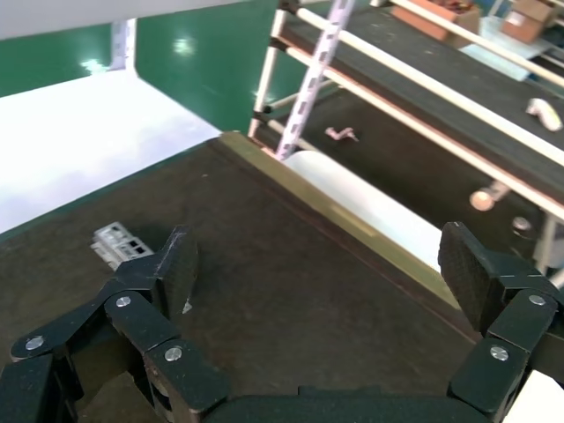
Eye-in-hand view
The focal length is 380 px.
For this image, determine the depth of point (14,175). 620 mm
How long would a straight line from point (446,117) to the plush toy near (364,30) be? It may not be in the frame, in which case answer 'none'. none
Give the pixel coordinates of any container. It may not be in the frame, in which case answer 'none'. (121,245)
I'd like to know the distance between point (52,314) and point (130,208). 157 mm
